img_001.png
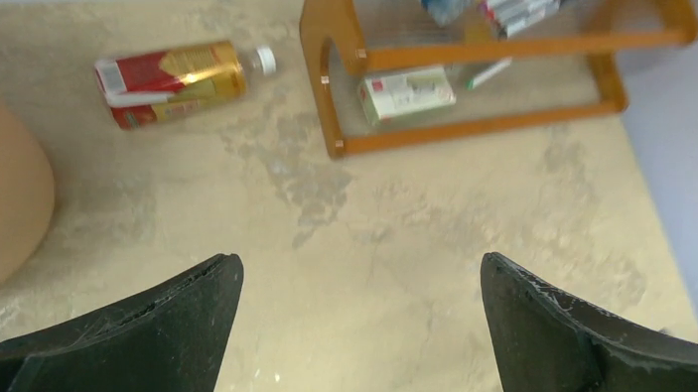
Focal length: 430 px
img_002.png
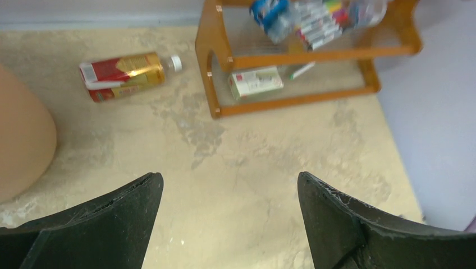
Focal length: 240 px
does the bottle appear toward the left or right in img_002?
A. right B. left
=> B.
